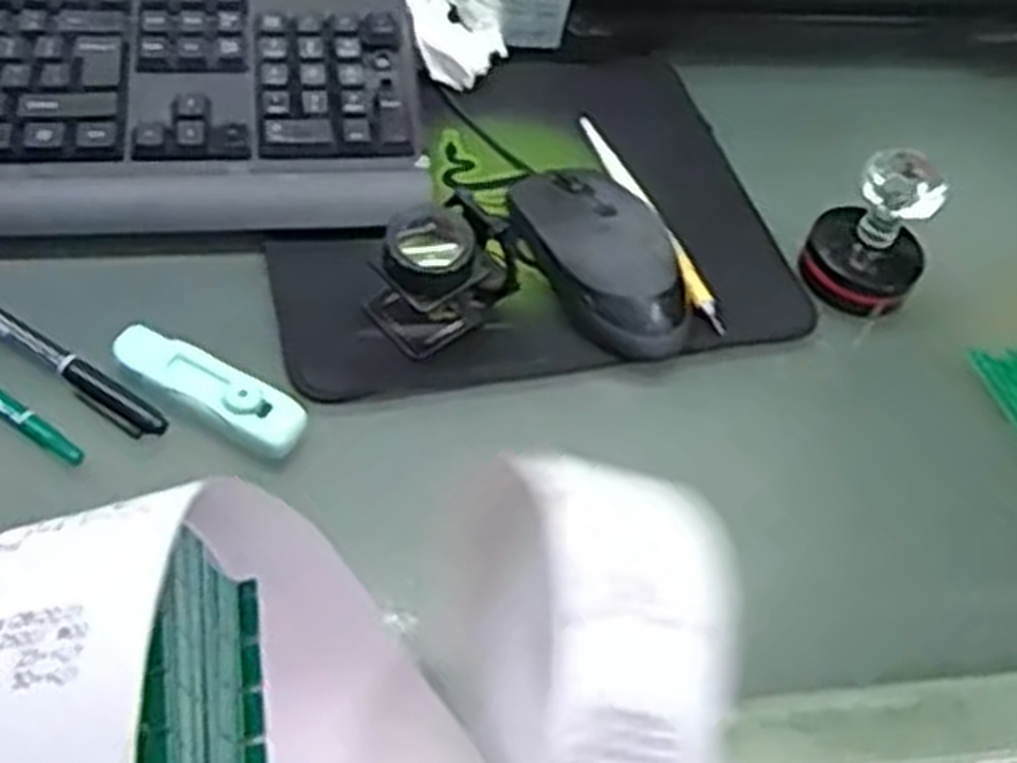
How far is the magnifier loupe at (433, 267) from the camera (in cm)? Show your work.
Endpoints: (370, 318), (500, 233)
Real span ≈ 6.9 cm
Span in the image = √((500 − 370)² + (318 − 233)²) = 155 px
Focal length ≈ 1140 px
Depth = focal length × real span / span in the image = 1140 × 6.9 / 155 = 50.7 cm
